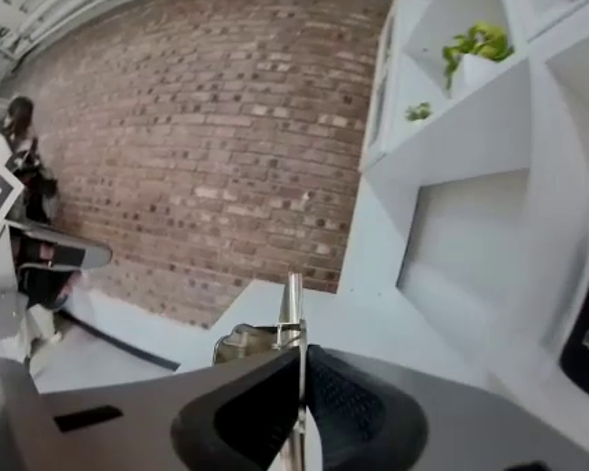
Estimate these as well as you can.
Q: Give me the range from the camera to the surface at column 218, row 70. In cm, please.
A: Somewhere near 85.0 cm.
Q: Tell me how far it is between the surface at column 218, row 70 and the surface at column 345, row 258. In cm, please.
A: Around 107.1 cm, point to point.
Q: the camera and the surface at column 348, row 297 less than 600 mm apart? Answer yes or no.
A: no
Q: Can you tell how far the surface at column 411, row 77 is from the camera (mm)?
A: Approximately 425 mm.
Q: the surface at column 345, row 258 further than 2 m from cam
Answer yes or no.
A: no
